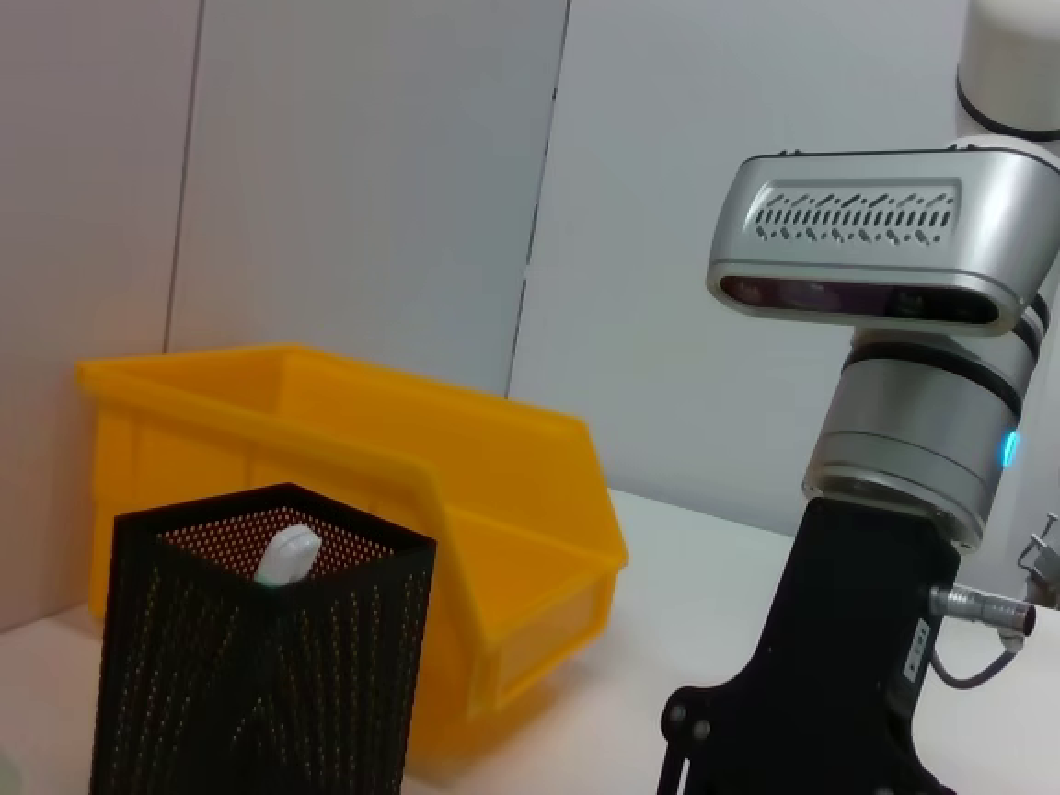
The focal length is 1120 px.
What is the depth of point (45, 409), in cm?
49.2
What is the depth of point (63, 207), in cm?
47.9
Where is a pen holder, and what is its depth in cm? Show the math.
Position in the image: (243, 685)
Edges: (106, 631), (417, 660)
Size in the image = sqrt((417 - 106)^2 + (660 - 631)^2) = 312 px
True size ≈ 9.6 cm
Distance from the camera = focal length * true size / size in the image = 1120 * 9.6 / 312 = 34.5 cm
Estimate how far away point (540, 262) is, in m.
0.937
